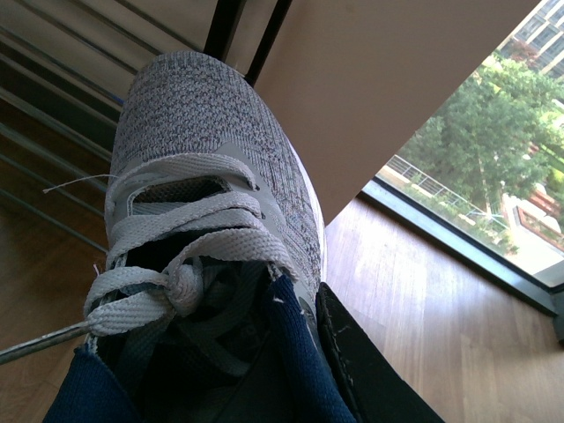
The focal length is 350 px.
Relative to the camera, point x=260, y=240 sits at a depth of 82 mm.
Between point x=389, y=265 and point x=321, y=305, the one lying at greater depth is point x=389, y=265.
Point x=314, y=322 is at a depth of 80 mm.
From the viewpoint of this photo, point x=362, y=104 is 506 mm away.
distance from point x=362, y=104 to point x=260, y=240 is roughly 472 mm
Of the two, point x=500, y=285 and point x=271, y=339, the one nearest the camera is point x=271, y=339.
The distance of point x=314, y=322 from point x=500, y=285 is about 1427 mm.
